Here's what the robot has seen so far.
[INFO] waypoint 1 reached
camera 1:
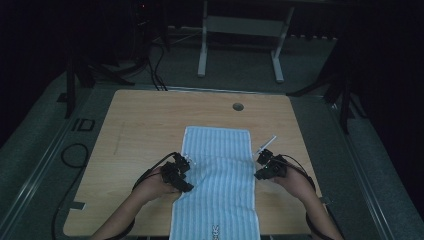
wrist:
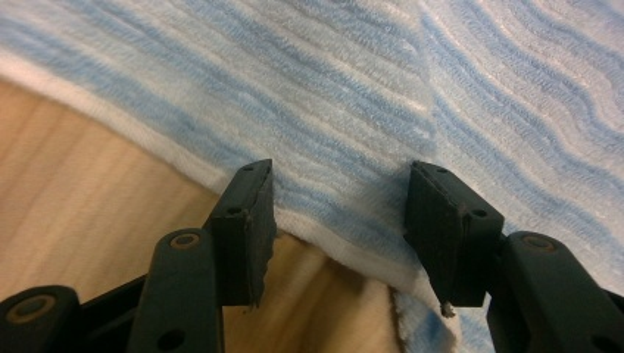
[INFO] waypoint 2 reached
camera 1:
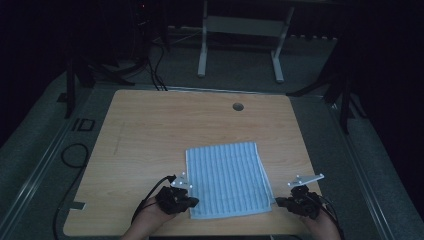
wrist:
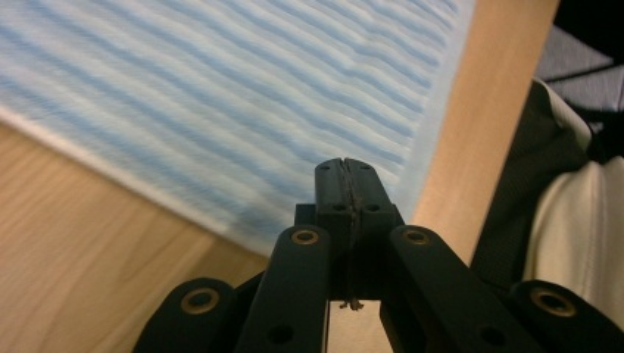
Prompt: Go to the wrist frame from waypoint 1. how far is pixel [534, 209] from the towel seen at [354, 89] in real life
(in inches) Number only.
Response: 3.5

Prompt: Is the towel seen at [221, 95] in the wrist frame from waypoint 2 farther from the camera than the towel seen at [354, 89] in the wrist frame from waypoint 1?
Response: Yes

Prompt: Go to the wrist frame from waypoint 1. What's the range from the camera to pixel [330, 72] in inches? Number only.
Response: 4.0

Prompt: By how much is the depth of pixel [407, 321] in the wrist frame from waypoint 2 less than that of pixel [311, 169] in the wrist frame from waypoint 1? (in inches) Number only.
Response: 1.3

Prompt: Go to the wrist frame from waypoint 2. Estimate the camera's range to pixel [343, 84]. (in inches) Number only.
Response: 7.0

